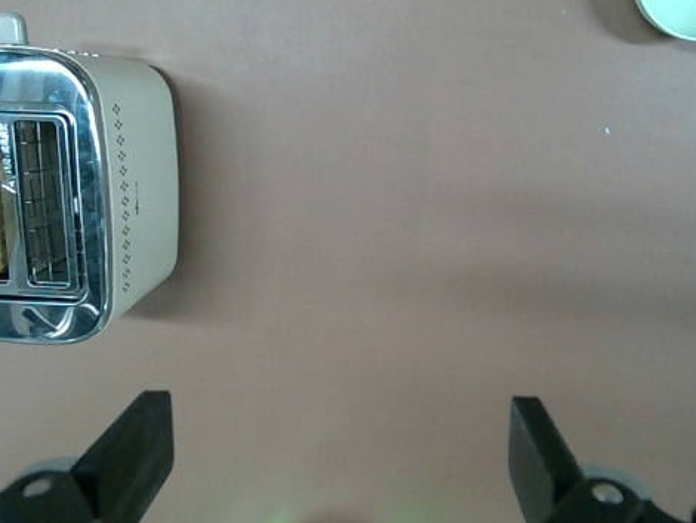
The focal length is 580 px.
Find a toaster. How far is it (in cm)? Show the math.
Location: (79, 123)
Opposite edges: (41, 48), (61, 342)
Apparent size = √((61 - 41)² + (342 - 48)²) = 295 px
Real size ≈ 24.9 cm
Depth = focal length × real size / apparent size = 580 × 24.9 / 295 = 49.0 cm
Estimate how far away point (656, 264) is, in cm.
64.5
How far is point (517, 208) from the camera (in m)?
0.638
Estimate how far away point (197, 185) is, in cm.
64.3
